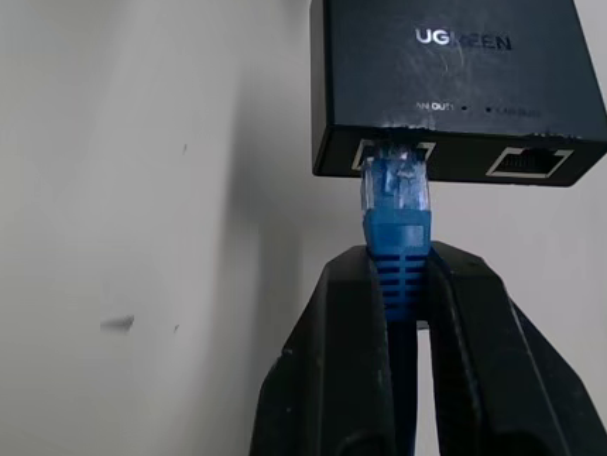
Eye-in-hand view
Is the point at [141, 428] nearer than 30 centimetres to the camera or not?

yes

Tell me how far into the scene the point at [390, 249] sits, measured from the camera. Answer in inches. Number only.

3.8

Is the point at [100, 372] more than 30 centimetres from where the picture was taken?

no

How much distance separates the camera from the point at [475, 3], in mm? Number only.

109

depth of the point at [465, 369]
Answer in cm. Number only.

6.6

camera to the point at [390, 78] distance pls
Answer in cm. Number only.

9.9

